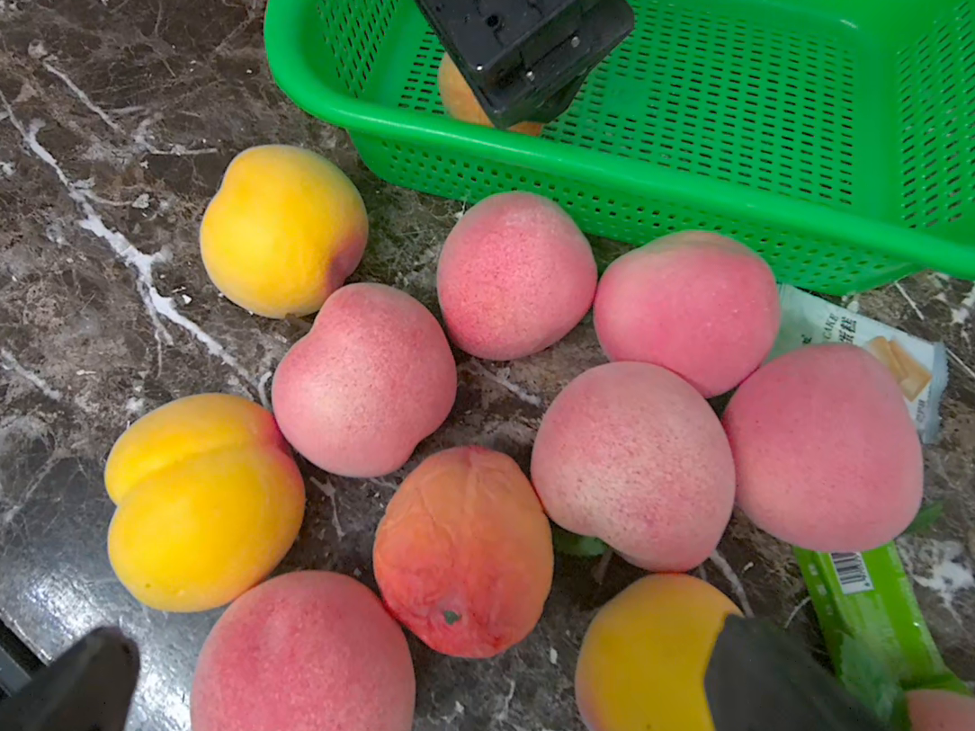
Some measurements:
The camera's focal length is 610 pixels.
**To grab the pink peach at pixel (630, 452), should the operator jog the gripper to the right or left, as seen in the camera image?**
right

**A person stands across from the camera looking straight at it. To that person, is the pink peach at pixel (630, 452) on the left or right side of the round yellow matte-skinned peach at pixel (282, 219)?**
left

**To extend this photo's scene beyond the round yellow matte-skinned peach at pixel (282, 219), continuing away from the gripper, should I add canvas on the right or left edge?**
left

